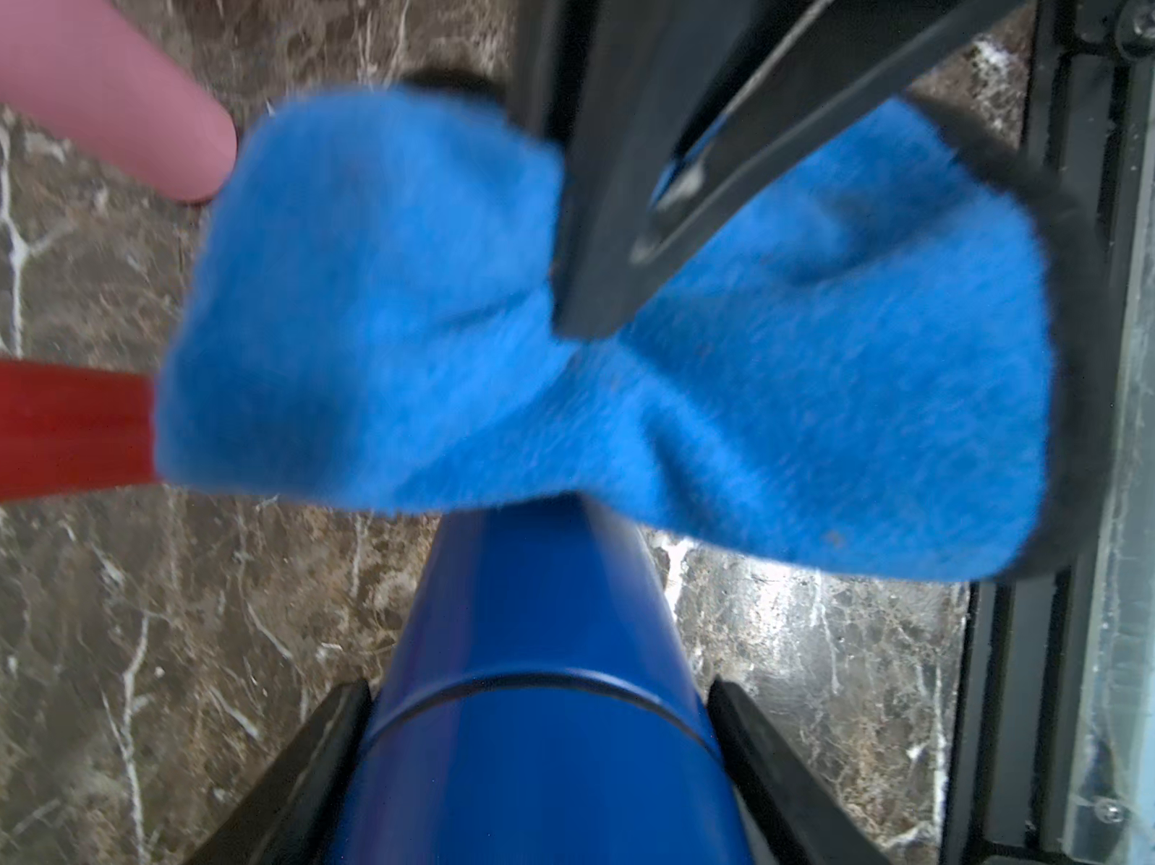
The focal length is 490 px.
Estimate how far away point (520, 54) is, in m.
0.07
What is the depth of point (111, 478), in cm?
26.5
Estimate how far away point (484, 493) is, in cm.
7.4
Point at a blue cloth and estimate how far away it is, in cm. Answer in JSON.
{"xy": [809, 415], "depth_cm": 7.7}
